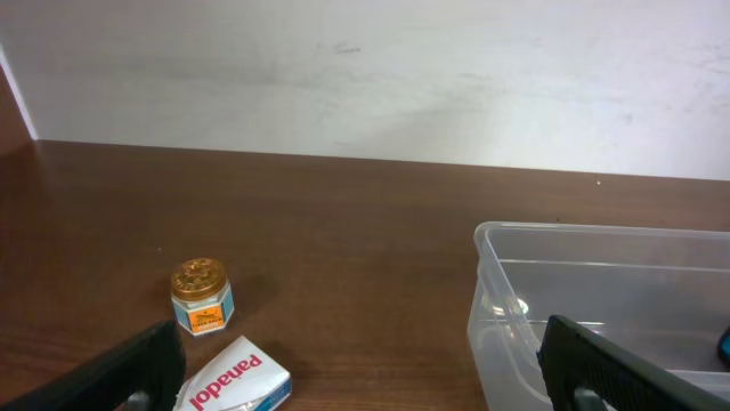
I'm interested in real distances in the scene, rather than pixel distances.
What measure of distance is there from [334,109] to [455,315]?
1.269ft

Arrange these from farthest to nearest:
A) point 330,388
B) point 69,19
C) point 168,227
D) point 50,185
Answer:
point 69,19 → point 50,185 → point 168,227 → point 330,388

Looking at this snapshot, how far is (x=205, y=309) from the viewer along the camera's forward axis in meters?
0.278

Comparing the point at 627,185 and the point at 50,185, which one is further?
the point at 627,185

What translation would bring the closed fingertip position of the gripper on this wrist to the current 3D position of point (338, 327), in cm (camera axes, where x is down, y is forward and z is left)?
(6.7, 21.6, 2.3)

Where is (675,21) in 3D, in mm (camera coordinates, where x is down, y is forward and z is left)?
(-266, 526, -444)

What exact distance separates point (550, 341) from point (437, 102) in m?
0.539

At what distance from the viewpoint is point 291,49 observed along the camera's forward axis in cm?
55.0

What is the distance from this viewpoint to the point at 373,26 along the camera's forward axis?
1.753 ft

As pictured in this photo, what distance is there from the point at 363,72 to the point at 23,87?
21.16 inches

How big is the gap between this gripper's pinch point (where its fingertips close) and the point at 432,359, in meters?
0.220

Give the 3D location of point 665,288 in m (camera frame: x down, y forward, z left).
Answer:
(0.067, 0.302, -0.246)

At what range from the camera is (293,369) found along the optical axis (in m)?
0.273

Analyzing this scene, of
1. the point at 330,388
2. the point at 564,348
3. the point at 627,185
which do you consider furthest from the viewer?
the point at 627,185

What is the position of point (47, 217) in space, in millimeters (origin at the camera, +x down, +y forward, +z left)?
(13, 418, 364)

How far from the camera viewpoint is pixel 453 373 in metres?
0.280

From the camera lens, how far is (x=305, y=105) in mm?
591

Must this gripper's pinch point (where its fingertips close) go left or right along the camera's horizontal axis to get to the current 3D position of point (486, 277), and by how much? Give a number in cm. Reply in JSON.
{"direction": "right", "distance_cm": 8.4}

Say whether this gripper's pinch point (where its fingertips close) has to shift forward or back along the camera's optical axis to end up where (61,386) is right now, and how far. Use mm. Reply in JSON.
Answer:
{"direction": "back", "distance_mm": 33}

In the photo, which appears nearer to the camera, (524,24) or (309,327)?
(309,327)

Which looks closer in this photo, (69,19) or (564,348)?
(564,348)

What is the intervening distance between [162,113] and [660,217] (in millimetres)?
774

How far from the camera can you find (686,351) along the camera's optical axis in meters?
0.313

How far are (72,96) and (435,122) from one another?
0.583 m

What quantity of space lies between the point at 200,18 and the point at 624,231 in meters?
0.580

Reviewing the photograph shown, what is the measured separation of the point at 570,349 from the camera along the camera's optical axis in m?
0.082

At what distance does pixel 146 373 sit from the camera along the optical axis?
7.9cm
